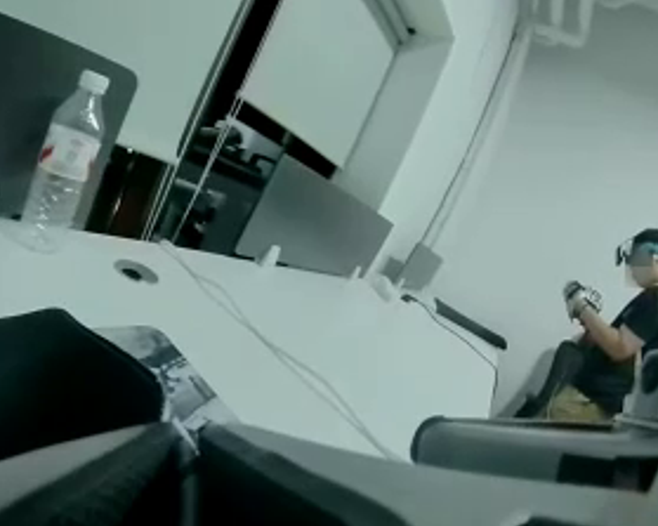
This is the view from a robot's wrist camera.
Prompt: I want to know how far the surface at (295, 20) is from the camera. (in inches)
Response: It's roughly 36.1 in from the lens.

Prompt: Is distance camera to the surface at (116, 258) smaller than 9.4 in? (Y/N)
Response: N

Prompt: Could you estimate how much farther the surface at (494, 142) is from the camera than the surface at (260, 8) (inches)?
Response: The surface at (494, 142) is farther by 72.2 in.

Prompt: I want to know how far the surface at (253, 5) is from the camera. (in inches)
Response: It's about 30.8 in away.

